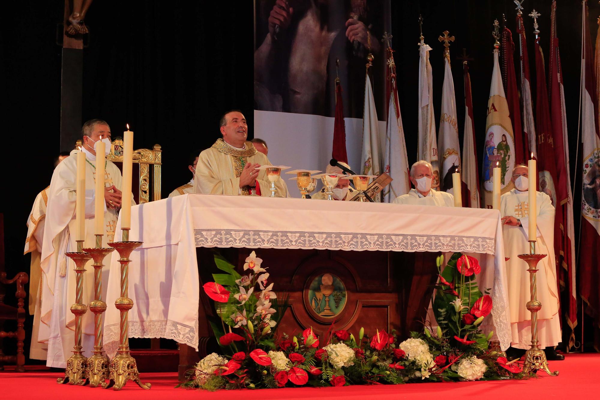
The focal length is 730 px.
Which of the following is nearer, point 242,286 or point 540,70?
point 242,286

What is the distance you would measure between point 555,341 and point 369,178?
293 centimetres

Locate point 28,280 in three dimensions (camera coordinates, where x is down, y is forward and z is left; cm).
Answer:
(69, 631, 233)

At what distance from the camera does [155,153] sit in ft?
18.7

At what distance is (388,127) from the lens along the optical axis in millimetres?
7633

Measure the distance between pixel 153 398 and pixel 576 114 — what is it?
6495 mm

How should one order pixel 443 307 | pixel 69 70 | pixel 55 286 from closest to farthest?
pixel 443 307 → pixel 55 286 → pixel 69 70

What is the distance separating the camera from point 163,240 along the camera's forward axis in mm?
3822

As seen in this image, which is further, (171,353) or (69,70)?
(69,70)

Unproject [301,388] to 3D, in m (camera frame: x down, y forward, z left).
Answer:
(0.94, 3.66, -0.01)

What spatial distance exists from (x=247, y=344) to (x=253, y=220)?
0.62m

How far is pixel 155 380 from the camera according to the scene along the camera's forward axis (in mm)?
4285

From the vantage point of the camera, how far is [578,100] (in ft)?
26.9

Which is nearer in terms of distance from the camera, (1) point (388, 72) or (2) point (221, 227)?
(2) point (221, 227)

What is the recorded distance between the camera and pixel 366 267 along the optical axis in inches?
169

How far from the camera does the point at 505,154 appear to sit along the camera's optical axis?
24.7 feet

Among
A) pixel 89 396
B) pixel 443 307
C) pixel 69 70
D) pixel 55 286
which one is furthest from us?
pixel 69 70

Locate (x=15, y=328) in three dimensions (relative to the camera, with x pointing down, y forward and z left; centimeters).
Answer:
(116, 661, 256)

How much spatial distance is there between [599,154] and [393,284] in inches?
168

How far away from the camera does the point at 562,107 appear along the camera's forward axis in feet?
25.4

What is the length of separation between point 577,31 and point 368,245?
5.65 m

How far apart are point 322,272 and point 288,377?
72cm

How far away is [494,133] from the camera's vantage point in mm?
7613
